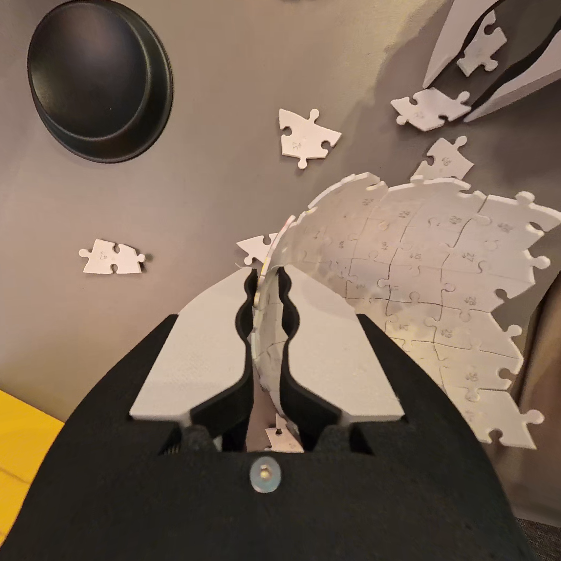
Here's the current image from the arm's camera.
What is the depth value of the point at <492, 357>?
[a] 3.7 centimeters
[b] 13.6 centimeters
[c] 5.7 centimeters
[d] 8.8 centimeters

[b]

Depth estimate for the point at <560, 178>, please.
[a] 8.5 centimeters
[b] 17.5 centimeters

[b]

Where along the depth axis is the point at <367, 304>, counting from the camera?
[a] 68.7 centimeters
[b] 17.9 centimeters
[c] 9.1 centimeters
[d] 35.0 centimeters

[b]

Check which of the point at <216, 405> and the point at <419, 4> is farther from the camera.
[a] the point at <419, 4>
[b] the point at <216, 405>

[a]

